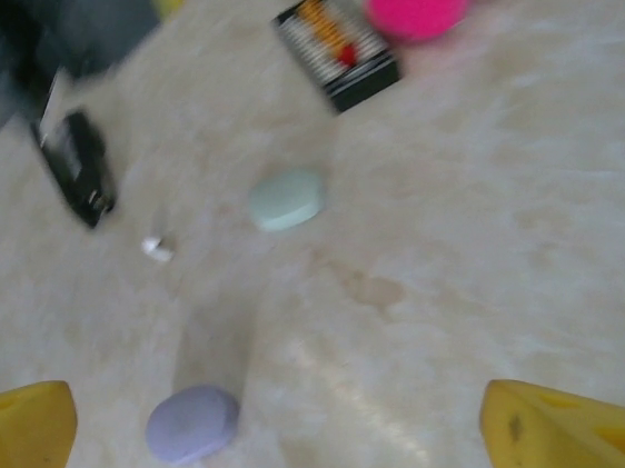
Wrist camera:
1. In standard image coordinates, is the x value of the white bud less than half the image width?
Yes.
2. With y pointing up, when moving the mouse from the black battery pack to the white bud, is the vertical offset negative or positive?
Negative.
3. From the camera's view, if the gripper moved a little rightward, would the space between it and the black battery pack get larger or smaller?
Smaller.
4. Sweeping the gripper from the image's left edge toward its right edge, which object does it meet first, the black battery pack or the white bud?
The white bud.
